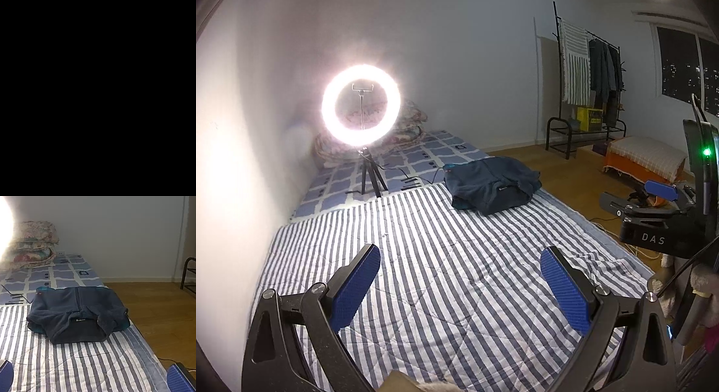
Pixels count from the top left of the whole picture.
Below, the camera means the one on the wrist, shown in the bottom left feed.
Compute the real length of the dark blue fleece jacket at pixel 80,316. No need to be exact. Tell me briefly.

It comes to about 12 inches.

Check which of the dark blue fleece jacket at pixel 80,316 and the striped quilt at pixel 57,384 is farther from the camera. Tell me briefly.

The dark blue fleece jacket, I'd say.

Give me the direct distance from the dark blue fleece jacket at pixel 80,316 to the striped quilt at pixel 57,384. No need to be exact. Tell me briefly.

Just about 8 inches.

